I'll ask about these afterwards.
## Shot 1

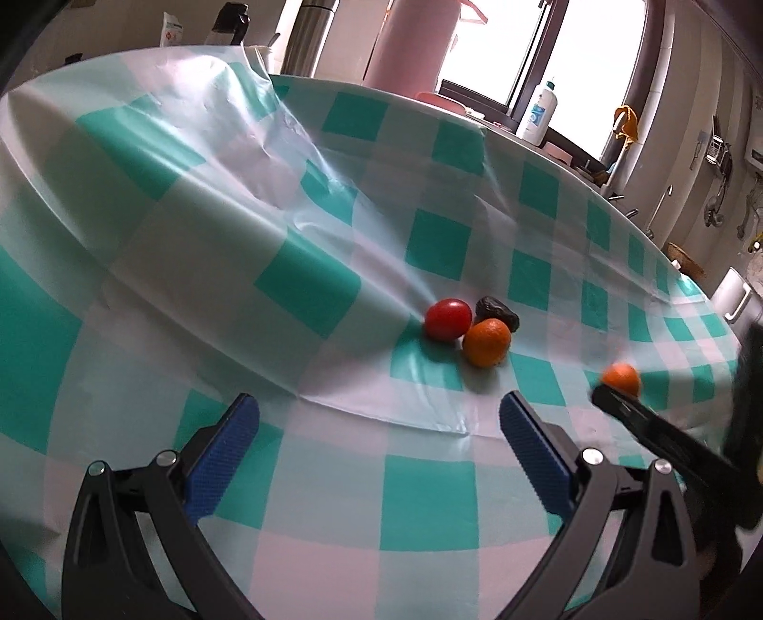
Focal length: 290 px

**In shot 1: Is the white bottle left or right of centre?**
Right.

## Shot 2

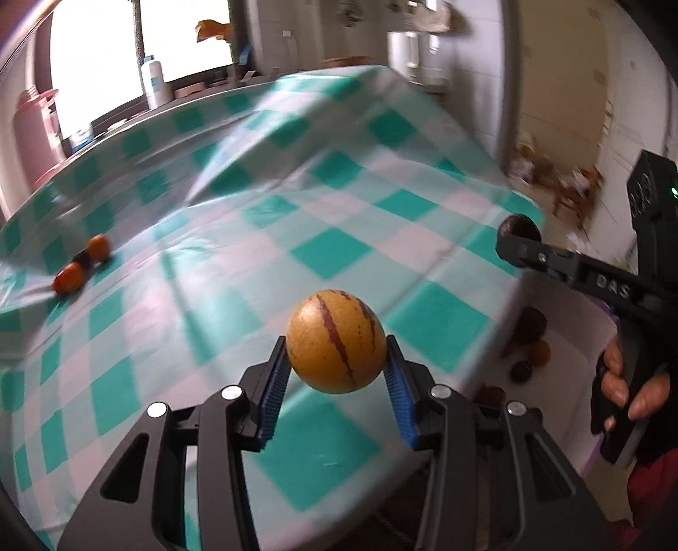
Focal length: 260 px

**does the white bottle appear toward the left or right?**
Left.

